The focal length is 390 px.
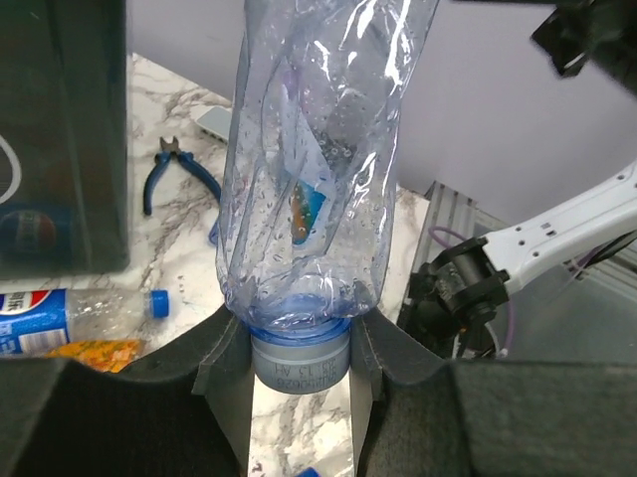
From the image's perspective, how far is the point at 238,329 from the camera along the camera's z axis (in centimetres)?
10.3

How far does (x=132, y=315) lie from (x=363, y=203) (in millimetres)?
377

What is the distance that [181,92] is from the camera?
697 mm

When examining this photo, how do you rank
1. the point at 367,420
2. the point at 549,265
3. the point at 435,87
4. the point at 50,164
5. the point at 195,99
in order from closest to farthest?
the point at 367,420
the point at 50,164
the point at 549,265
the point at 435,87
the point at 195,99

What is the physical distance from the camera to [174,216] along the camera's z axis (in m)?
0.528

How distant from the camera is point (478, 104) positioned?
621 millimetres

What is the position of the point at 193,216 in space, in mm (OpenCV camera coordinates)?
(-177, -38, 537)

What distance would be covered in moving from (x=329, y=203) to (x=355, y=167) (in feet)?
0.034

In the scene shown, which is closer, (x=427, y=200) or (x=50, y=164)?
(x=50, y=164)

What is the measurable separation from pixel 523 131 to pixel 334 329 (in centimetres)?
64.7

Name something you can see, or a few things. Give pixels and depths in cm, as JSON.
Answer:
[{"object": "pale blue cap", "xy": [299, 363], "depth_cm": 10.2}]

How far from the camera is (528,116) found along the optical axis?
60.7 cm

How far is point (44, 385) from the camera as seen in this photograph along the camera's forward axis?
3.6 centimetres

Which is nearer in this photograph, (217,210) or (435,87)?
(217,210)

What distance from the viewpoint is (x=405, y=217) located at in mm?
672

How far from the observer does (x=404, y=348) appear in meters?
0.085

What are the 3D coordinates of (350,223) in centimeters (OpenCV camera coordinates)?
(0.7, -0.5, 9.6)

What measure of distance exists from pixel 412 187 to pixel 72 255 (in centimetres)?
58.6
